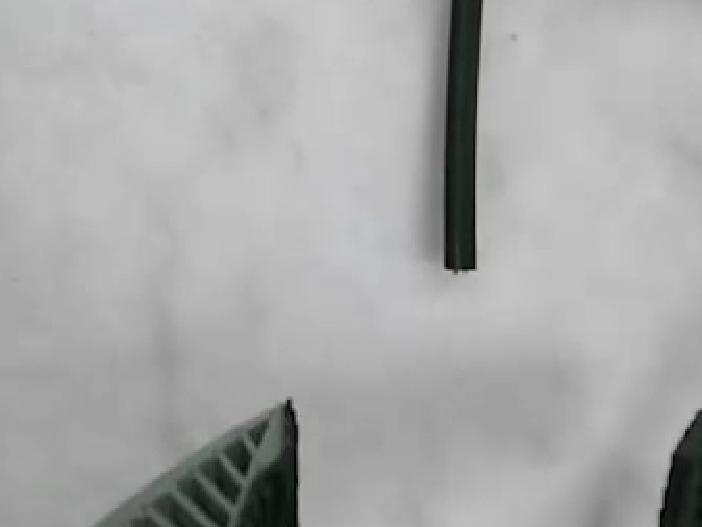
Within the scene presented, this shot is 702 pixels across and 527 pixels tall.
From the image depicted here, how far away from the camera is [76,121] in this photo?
0.131m

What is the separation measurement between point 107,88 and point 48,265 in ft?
0.087

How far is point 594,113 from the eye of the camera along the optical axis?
125mm

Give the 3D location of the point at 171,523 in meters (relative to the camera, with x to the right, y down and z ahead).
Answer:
(-0.018, 0.027, 0.097)

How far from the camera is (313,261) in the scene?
131 mm

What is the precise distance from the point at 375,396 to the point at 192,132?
0.045 metres

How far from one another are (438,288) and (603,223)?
2.3 cm

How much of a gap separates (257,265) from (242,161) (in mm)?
15

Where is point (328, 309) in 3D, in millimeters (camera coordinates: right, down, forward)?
(-3, 6, 131)

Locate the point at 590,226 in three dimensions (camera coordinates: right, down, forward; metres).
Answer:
(0.032, -0.005, 0.127)

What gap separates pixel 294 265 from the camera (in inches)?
5.16

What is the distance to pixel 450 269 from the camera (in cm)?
12.7

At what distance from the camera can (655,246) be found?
126mm

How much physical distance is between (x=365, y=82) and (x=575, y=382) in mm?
50

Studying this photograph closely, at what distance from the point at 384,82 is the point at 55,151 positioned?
47 mm

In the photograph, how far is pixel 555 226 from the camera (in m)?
0.127

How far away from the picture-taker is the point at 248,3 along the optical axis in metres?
0.127

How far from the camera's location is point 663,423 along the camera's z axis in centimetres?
12.9
